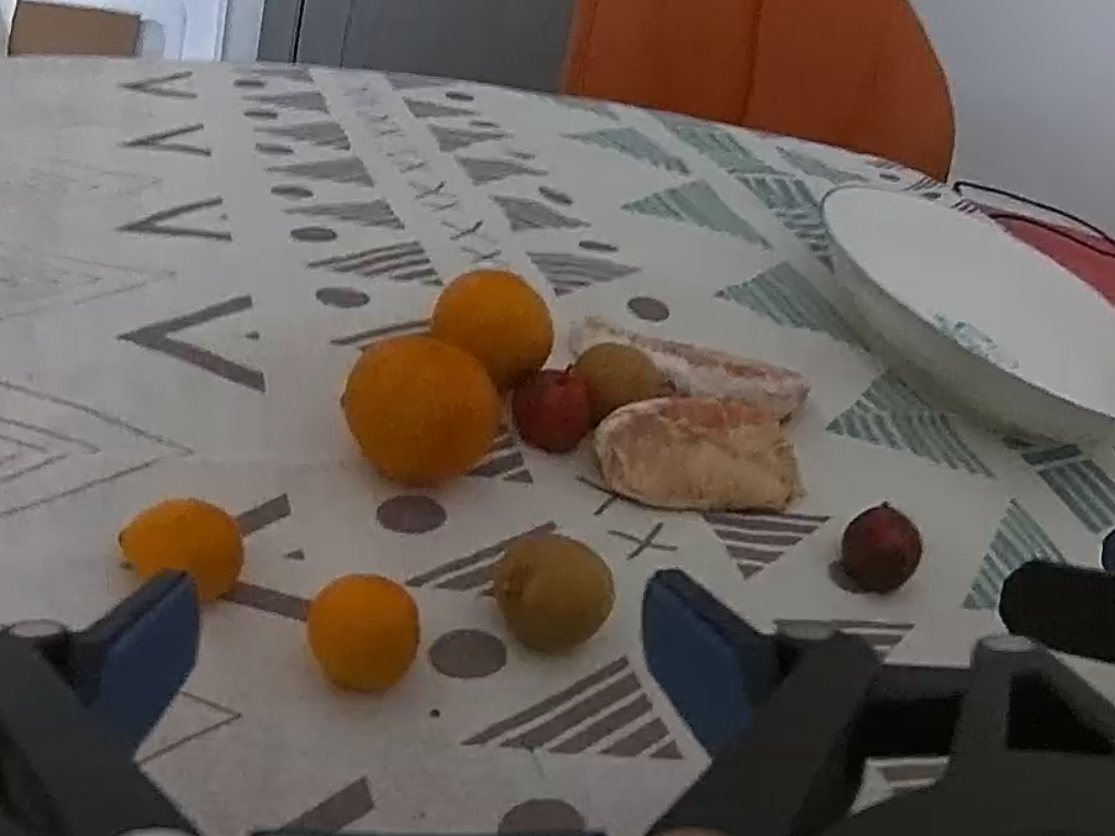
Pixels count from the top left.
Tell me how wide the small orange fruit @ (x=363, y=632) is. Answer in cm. Just about 2.3 centimeters.
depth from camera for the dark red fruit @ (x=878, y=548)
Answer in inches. 9.4 inches.
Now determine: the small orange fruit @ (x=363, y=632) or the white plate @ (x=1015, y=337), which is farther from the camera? My answer is the white plate.
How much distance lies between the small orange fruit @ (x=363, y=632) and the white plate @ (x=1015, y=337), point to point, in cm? Just about 39.2 centimeters.
